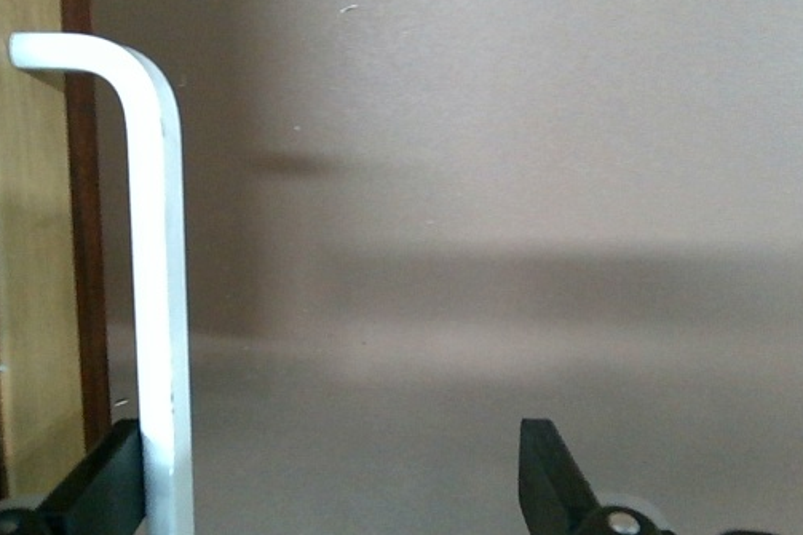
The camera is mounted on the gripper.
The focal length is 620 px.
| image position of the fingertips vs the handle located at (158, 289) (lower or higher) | lower |
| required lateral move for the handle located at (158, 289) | left |
